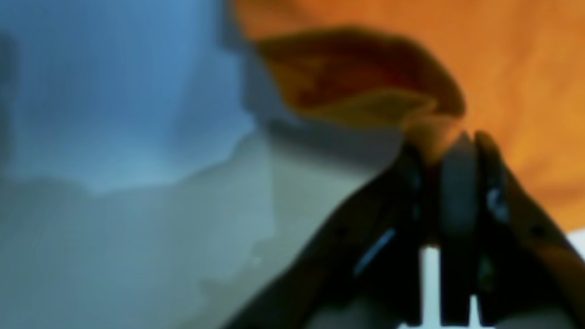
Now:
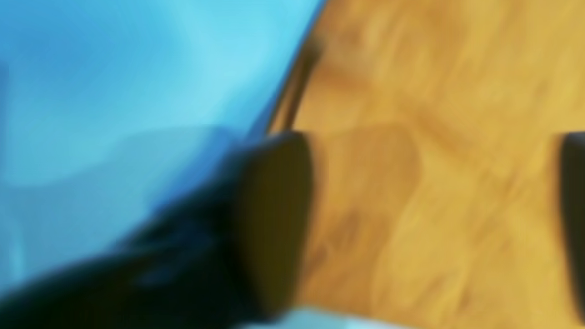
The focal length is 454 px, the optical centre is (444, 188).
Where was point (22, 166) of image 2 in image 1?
out of view
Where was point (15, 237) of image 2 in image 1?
out of view
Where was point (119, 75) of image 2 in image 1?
out of view
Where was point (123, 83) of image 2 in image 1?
out of view
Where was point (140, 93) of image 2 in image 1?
out of view
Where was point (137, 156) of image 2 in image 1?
out of view
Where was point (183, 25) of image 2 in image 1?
out of view
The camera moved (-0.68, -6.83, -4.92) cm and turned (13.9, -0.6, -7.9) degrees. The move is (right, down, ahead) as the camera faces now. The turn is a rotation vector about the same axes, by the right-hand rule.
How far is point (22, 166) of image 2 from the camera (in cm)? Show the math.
Same point in image 1: out of view, so can't triangulate
Depth by eye ~ 12.6 cm
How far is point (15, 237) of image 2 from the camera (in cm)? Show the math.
Same point in image 1: out of view, so can't triangulate
Depth by eye ~ 12.9 cm
